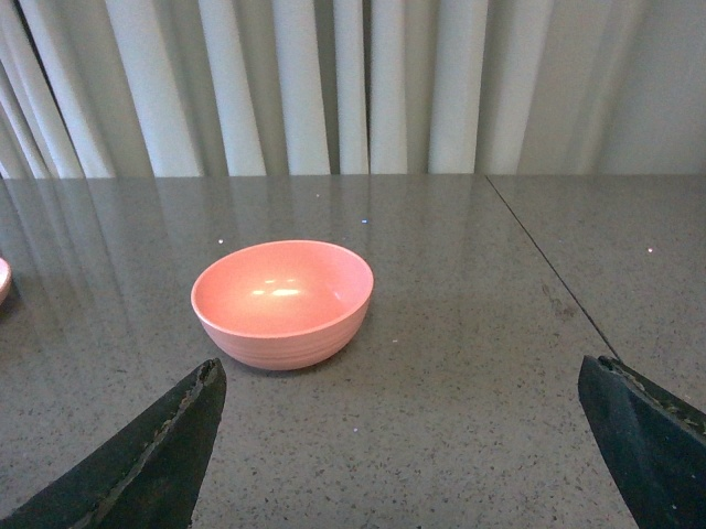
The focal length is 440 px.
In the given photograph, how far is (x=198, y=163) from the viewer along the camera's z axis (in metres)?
0.715

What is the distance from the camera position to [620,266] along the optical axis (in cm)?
44.9

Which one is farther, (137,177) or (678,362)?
(137,177)

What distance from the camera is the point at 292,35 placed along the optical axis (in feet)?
1.957

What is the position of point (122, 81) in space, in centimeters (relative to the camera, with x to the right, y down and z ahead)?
(-34.8, -28.6, 65.8)

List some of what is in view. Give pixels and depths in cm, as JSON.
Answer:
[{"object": "bowl", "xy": [284, 302], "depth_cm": 38.7}]

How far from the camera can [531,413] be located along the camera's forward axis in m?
0.283

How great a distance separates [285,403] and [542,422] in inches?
6.53

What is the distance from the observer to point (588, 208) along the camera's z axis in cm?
58.5

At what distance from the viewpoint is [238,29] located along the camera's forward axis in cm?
61.2

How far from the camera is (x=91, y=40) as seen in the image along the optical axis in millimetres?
627

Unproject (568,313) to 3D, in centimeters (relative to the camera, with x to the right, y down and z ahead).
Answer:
(18.6, 3.8, 37.8)

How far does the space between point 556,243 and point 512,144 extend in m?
0.259

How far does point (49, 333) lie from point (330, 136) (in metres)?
0.477

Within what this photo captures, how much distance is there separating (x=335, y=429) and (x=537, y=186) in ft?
1.739

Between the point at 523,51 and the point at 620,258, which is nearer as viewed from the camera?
the point at 620,258

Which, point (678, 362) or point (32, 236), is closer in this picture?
point (678, 362)

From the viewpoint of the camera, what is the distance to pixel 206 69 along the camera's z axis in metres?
0.646
